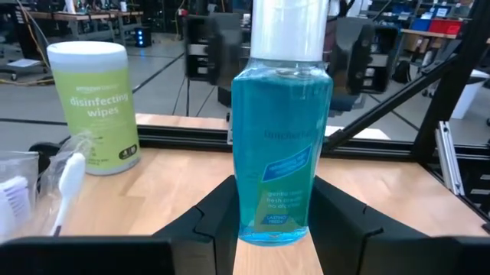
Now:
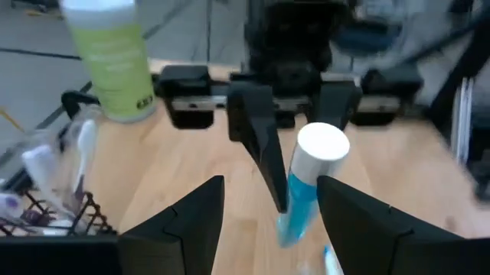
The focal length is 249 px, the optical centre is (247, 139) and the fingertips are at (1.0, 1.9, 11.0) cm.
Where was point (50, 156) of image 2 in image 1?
[24, 192]
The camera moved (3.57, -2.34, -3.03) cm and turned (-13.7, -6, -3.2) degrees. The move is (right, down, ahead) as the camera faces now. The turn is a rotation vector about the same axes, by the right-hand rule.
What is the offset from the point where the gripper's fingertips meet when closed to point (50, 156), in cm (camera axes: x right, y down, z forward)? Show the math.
Same point in image 1: (24, 192)
Lens distortion: small
Without the rotation = (24, 192) rotated by (13.7, 6, 3.2) degrees = (69, 119)
Disparity in y = 119 - 156 = -37 px
Pixels from centre = 119 - 139 = -20 px
Depth = (focal length * move down - pixels from centre * move ahead) / disparity = (249 * (-2.34) - (-20) * (-3.03)) / (-37) = (-582.66 - 60.6) / (-37) = -643.26 / (-37) = 17.4 cm
Right of the camera ≈ -14.0 cm
Down from the camera ≈ 1.2 cm
From the fingertips = (right, down, depth) - fingertips = (-14.0, 1.2, 17.4) - (1.0, 1.9, 11.0) = (-15.0, -0.7, 6.4) cm
If I closed now, would that point be between the fingertips? no
